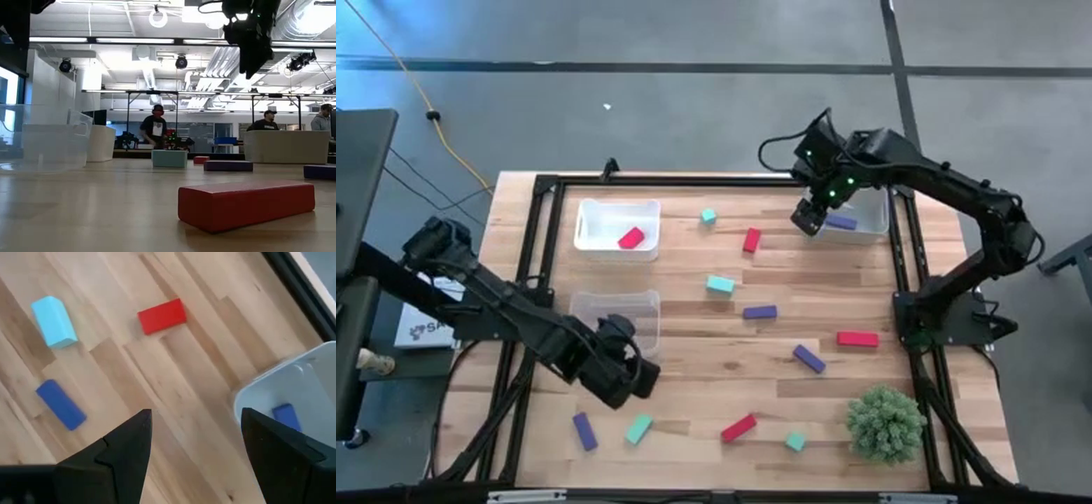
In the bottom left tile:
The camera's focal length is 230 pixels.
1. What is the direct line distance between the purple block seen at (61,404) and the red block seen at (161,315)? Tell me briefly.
18.5 cm
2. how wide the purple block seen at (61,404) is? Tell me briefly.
Approximately 2.8 cm.
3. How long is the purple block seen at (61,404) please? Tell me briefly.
Around 7.8 cm, longest side.
